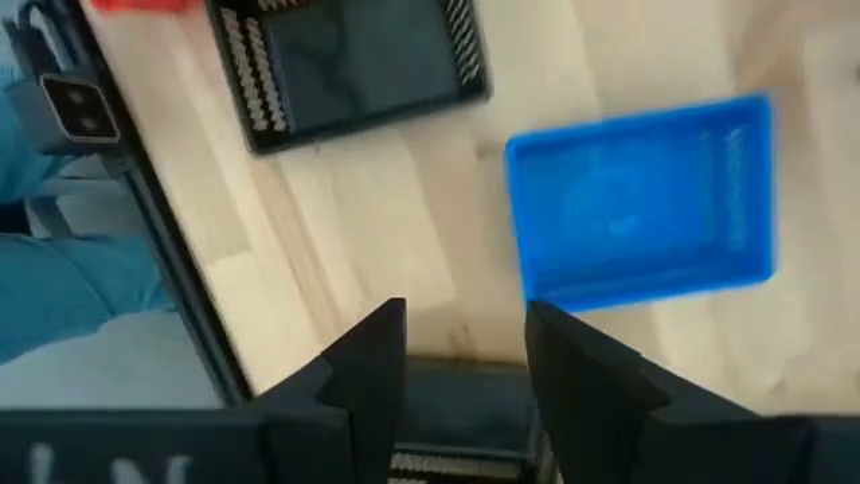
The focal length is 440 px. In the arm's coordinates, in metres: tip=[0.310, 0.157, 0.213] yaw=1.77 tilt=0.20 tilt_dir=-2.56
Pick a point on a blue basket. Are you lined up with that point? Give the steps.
Blue basket: at (640, 188)
Going straight down, the gripper lands at: (466, 216)
Gap right in the image ≈ 0.128 m
Gap up in the image ≈ 0.021 m
Image right, in the arm's axes = (cos(yaw), sin(yaw)) = (cos(1.77), sin(1.77)) = (-0.198, 0.980)
Image up, in the arm's axes = (-sin(yaw), cos(yaw)) = (-0.980, -0.198)
Move = gap right × image right + gap up × image up = 0.128 × (-0.198, 0.980) + 0.021 × (-0.980, -0.198) = (-0.046, 0.121) m
Target = tip + move = (0.310, 0.157) + (-0.046, 0.121) = (0.264, 0.278) m
Length of the move = √((-0.046)² + 0.121²) = 0.129 m
Lined up (within 0.02 m)? 0.129 ≥ 0.02, so no
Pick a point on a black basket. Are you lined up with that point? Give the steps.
Black basket: at (341, 66)
Going straight down, the gripper lands at: (466, 216)
Gap right in the image ≈ -0.090 m
Gap up in the image ≈ 0.107 m
Image right, in the arm's axes = (cos(yaw), sin(yaw)) = (cos(1.77), sin(1.77)) = (-0.198, 0.980)
Image up, in the arm's axes = (-sin(yaw), cos(yaw)) = (-0.980, -0.198)
Move = gap right × image right + gap up × image up = -0.090 × (-0.198, 0.980) + 0.107 × (-0.980, -0.198) = (-0.087, -0.109) m
Target = tip + move = (0.310, 0.157) + (-0.087, -0.109) = (0.223, 0.048) m
Length of the move = √((-0.087)² + (-0.109)²) = 0.139 m
Lined up (within 0.02 m)? 0.139 ≥ 0.02, so no
